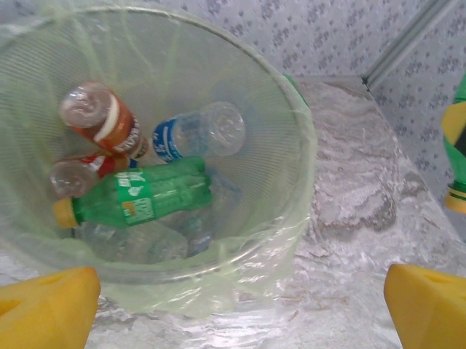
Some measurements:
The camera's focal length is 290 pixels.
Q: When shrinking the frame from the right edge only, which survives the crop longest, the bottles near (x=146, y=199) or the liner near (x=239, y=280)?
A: the bottles
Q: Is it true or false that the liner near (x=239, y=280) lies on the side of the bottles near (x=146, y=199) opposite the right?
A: false
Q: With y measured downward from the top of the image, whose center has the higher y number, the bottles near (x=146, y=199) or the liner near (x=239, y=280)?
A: the liner
